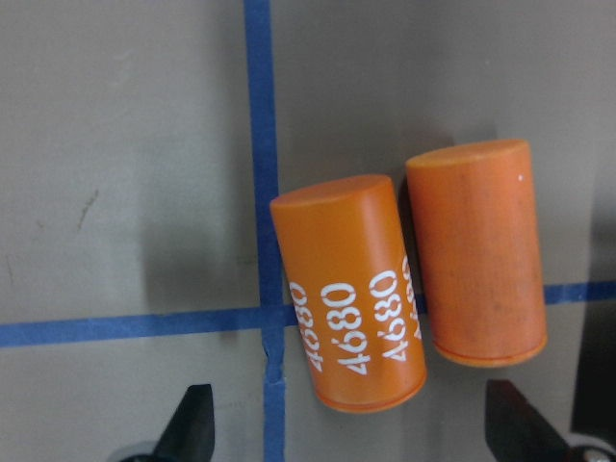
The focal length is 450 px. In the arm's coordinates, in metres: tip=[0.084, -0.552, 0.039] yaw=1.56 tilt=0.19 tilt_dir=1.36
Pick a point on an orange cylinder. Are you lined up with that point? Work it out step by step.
Orange cylinder: at (339, 231)
Where the gripper would land: (344, 390)
Gap right in the picture ≈ -0.002 m
Gap up in the picture ≈ 0.059 m
Picture right, in the arm's axes = (cos(yaw), sin(yaw)) = (cos(1.56), sin(1.56)) = (0.011, 1.000)
Picture up, in the arm's axes = (-sin(yaw), cos(yaw)) = (-1.000, 0.011)
Move = gap right × picture right + gap up × picture up = -0.002 × (0.011, 1.000) + 0.059 × (-1.000, 0.011) = (-0.059, -0.001) m
New position = tip + move = (0.084, -0.552) + (-0.059, -0.001) = (0.025, -0.553) m
Length of the move = √((-0.059)² + (-0.001)²) = 0.059 m
Lined up (within 0.02 m)? 0.059 ≥ 0.02, so no
